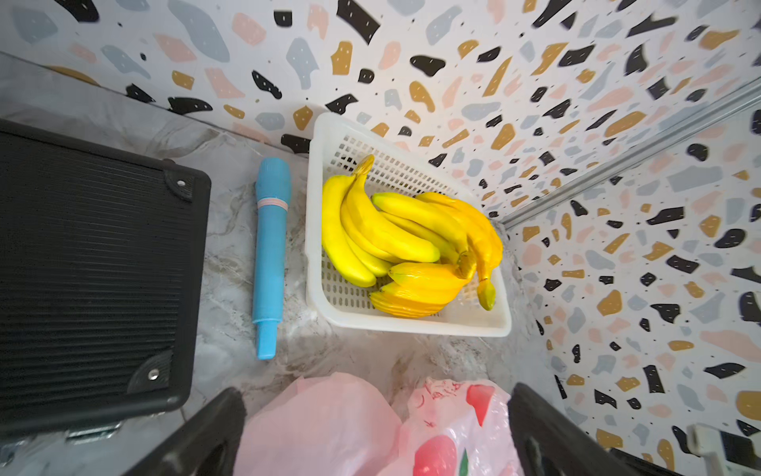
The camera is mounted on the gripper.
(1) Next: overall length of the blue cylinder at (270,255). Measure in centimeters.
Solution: ~22.8 centimeters
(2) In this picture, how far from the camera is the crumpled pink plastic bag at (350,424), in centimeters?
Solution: ~24.9 centimeters
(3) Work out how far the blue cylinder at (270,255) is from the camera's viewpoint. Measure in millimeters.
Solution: ~309 millimeters
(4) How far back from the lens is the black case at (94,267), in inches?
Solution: ~7.7 inches
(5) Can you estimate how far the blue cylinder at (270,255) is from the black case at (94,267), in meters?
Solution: ~0.141 meters
